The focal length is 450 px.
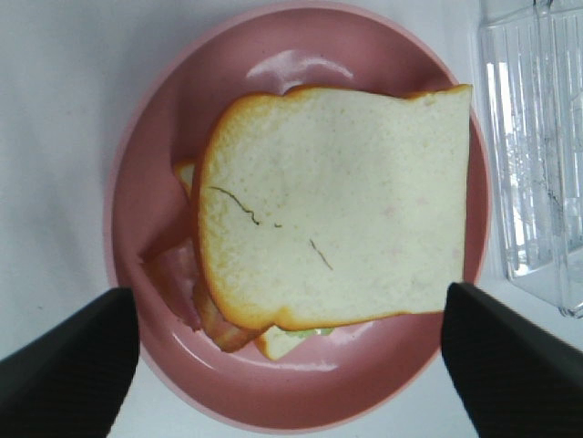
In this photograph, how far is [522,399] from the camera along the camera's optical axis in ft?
0.284

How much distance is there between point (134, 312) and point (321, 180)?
0.095m

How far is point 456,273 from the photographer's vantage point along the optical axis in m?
0.224

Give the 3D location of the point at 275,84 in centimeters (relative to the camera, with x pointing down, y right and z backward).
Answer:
(-5.7, -0.7, -22.5)

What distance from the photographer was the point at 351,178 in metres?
0.193

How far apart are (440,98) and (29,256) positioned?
19.7cm

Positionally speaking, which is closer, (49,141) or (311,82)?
(49,141)

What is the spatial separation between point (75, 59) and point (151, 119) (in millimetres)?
41

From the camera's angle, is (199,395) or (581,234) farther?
(581,234)

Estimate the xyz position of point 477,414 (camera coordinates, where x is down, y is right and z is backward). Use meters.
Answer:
(0.050, 0.043, -0.105)

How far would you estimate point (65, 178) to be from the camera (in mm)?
202

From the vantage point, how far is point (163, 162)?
0.210 metres

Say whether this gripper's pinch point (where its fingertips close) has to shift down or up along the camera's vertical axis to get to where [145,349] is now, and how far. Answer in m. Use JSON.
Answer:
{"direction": "down", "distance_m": 0.033}

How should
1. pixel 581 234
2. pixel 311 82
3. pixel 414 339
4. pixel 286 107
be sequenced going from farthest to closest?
pixel 581 234, pixel 414 339, pixel 311 82, pixel 286 107

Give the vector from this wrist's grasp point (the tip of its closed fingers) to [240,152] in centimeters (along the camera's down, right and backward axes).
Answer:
(-4.9, -1.9, -5.2)

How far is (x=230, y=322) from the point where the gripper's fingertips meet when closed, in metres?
0.069

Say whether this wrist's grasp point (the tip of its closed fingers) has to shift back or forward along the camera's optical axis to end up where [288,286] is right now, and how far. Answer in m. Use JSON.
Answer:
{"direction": "forward", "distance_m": 0.068}

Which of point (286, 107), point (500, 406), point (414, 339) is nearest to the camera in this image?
point (500, 406)

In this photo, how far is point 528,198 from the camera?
29.9 cm

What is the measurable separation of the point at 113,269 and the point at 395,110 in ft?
0.451

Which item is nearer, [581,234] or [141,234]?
[141,234]

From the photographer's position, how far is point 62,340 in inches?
3.50

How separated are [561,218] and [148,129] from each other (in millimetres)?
234

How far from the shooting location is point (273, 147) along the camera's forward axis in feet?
0.582

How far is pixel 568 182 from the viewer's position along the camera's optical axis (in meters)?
0.332

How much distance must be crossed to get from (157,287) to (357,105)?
0.122 m

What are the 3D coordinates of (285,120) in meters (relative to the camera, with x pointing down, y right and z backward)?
(-0.031, -0.002, -0.178)
